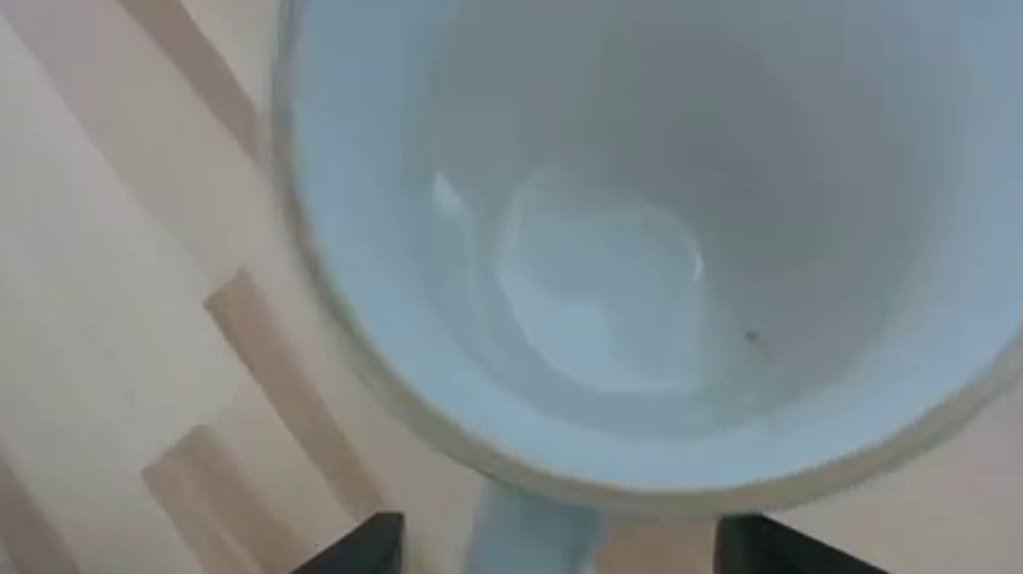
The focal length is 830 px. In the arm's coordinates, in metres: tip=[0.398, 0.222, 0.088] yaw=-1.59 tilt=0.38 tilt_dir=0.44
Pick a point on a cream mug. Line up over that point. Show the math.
Cream mug: at (683, 221)
Where the gripper would land: (592, 463)
Error right in the image: about 0.021 m
Error up in the image: about 0.058 m
Image right, in the arm's axes = (cos(yaw), sin(yaw)) = (cos(-1.59), sin(-1.59)) = (-0.019, -1.000)
Image up, in the arm's axes = (-sin(yaw), cos(yaw)) = (1.000, -0.019)
Move = error right * image right + error up * image up = 0.021 * (-0.019, -1.000) + 0.058 * (1.000, -0.019) = (0.058, -0.022) m
Goal = tip + move = (0.398, 0.222) + (0.058, -0.022) = (0.456, 0.200) m
Distance to move = sqrt(0.058^2 + (-0.022)^2) = 0.062 m
Lined up to begin with (within 0.02 m)? 0.062 >= 0.02, so no
